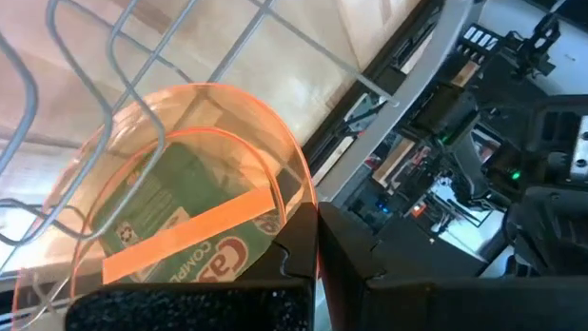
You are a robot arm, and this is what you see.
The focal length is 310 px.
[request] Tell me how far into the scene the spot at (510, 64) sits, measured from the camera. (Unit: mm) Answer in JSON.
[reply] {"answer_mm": 1730}
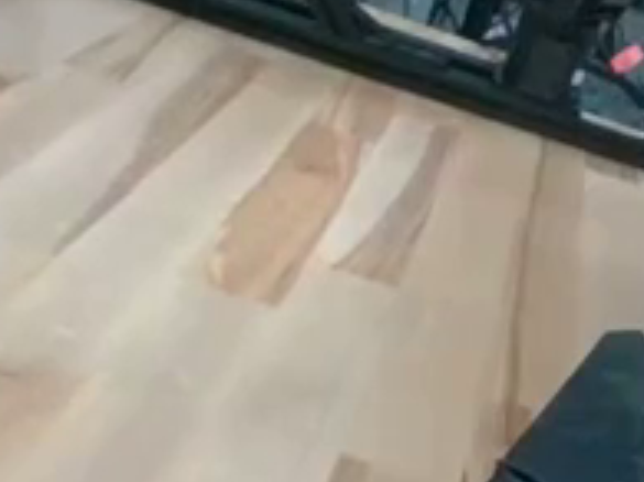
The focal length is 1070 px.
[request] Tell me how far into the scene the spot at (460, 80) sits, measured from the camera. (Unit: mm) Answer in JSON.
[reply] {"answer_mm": 755}
